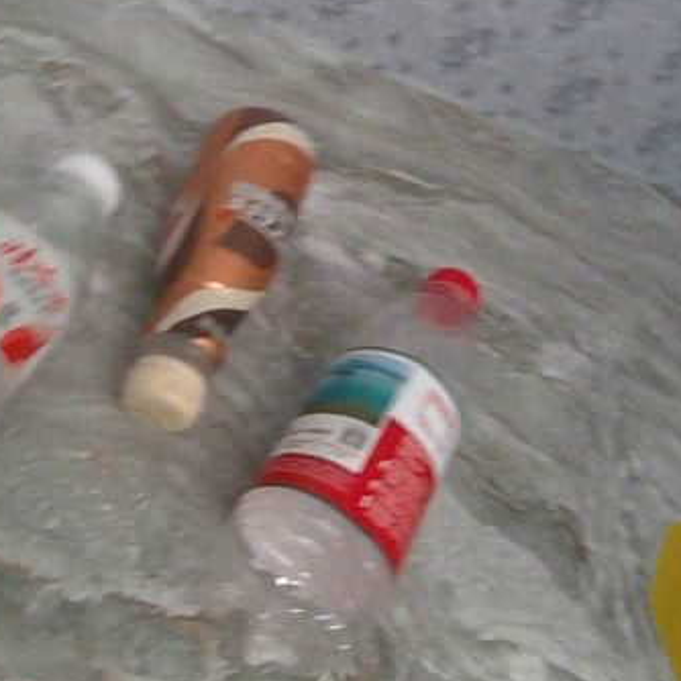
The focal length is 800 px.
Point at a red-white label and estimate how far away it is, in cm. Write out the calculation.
Position in the image: (370, 443)
Edges: (306, 403), (435, 485)
Size in pixels = sqrt((435 - 306)**2 + (485 - 403)**2) = 153 px
Real size ~ 6.1 cm
Distance = focal length * real size / size in pixels = 800 * 6.1 / 153 = 31.9 cm
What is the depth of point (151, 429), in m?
0.34
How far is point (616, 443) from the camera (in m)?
0.48
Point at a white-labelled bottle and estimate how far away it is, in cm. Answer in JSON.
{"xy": [335, 508], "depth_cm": 28.6}
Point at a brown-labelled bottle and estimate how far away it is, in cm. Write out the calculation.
Position in the image: (229, 229)
Edges: (162, 250), (265, 288)
Size in pixels = sqrt((265 - 162)**2 + (288 - 250)**2) = 110 px
Real size ~ 4.9 cm
Distance = focal length * real size / size in pixels = 800 * 4.9 / 110 = 35.6 cm
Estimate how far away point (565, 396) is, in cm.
48.6
